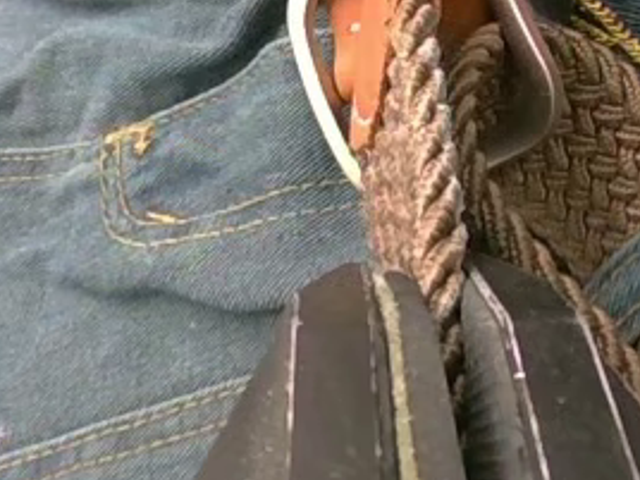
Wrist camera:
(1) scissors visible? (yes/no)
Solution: no
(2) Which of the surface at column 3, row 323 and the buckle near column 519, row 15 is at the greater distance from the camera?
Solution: the surface at column 3, row 323
